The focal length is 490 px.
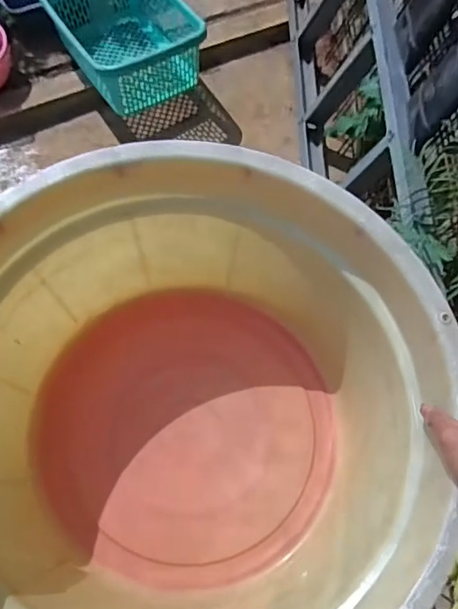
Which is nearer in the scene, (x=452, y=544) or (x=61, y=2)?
(x=452, y=544)

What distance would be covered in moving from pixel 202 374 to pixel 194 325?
7.2 centimetres

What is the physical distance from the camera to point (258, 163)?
540 millimetres

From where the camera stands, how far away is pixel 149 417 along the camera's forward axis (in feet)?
2.220

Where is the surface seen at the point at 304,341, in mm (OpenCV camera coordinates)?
(108, 62, 693)

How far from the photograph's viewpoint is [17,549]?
493mm

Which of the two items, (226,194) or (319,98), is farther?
(319,98)

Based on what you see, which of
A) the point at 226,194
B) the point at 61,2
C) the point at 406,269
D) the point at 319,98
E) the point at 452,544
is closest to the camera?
the point at 452,544

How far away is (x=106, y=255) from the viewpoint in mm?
616

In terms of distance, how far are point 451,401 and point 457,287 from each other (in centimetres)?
76.4

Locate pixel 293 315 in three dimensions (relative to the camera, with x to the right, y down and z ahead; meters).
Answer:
(0.091, 0.024, 0.679)

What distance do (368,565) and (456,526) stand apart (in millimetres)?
101

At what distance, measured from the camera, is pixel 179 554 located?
0.587 metres

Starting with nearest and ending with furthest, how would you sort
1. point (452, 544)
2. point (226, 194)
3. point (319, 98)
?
1. point (452, 544)
2. point (226, 194)
3. point (319, 98)

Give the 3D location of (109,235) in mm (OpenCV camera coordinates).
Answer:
(-138, -71, 598)

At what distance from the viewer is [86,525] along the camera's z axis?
0.603 metres

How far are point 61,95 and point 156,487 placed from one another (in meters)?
1.716

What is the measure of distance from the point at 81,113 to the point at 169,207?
5.111 feet

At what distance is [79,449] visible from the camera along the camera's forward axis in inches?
24.71

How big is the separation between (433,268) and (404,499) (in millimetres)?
792

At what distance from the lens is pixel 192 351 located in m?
0.711

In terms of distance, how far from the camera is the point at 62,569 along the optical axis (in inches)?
20.87
